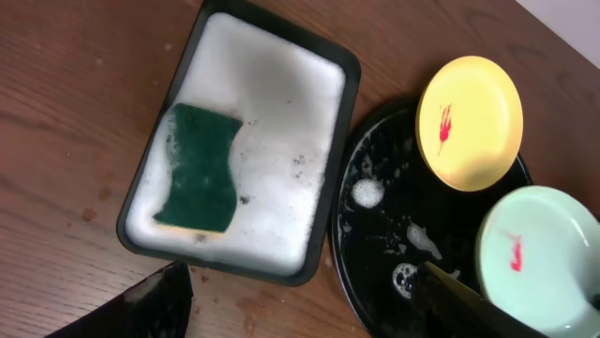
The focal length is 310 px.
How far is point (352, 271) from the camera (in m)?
0.36
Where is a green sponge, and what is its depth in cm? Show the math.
Position in the image: (200, 178)
Opposite edges: (192, 228), (212, 112)
Size in the image = sqrt((212 - 192)**2 + (228 - 112)**2) = 118 px
True size ~ 11.2 cm
Distance from the camera = focal length * true size / size in the image = 310 * 11.2 / 118 = 29.4 cm
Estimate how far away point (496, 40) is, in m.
0.52
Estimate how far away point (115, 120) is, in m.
0.30
